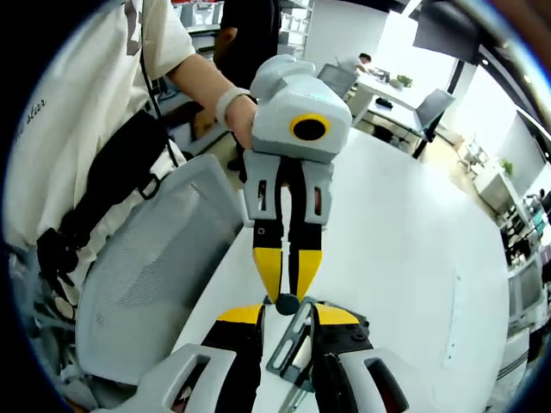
the spot at pixel <331, 168> observed depth = 17.0 centimeters
the spot at pixel <385, 311> observed depth = 28.9 centimeters
the spot at pixel <433, 264> observed depth = 34.9 centimeters
the spot at pixel <151, 294> observed depth = 23.4 centimeters
the spot at pixel <277, 198> observed depth = 15.5 centimeters
the spot at pixel <336, 292> observed depth = 30.9 centimeters
the spot at pixel <269, 359> camera range = 23.5 centimeters
